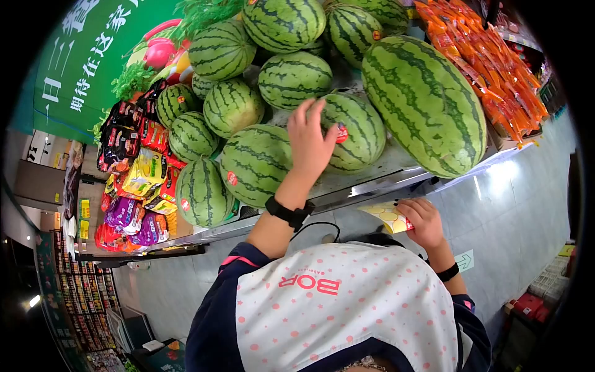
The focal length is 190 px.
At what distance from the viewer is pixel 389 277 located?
0.672 feet

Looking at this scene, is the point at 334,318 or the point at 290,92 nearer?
the point at 334,318

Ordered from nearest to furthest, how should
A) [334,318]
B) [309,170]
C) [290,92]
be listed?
[334,318] < [309,170] < [290,92]

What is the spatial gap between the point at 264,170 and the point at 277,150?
0.163 feet

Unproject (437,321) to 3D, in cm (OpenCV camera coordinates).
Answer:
(16.9, 14.4, 13.6)

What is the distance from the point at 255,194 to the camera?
40.9 centimetres

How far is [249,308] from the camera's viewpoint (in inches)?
7.33

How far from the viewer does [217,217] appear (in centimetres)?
51.5

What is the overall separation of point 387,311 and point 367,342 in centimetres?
4.9

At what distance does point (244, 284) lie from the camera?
201 mm

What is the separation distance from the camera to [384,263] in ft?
0.768

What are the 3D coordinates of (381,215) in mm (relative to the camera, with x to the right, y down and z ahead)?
(163, 32, 320)

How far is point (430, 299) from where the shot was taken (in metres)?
0.164

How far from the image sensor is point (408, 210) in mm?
298

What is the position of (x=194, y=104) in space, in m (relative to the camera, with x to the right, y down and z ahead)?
(-0.391, -0.372, 0.628)

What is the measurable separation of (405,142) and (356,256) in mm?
241

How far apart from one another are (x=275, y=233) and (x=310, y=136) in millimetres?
172

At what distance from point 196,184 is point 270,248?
28.5 centimetres

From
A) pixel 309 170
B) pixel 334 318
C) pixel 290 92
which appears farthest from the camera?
pixel 290 92

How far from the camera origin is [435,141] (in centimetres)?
24.5

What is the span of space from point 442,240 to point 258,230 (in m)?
0.360
